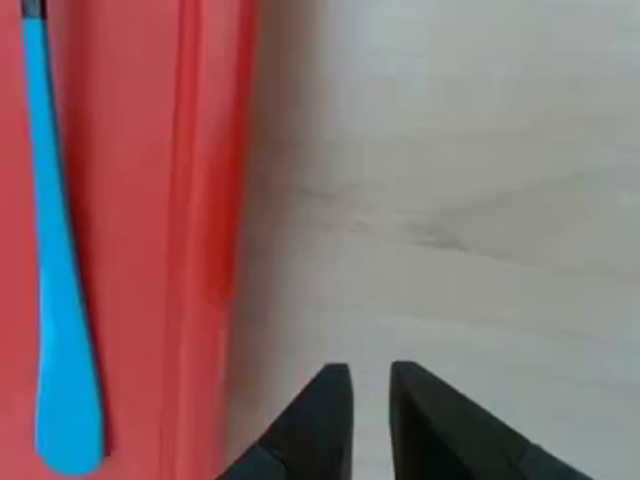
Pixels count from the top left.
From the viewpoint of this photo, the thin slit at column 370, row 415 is 14.0 cm away.
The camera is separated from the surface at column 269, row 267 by 13.6 cm.
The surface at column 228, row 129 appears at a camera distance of 11.9 cm.
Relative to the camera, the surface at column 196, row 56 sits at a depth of 11.8 cm.
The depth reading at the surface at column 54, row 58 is 13.5 cm.
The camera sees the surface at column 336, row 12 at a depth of 11.7 cm.
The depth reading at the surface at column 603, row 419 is 12.7 cm.
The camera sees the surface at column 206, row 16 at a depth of 11.5 cm.
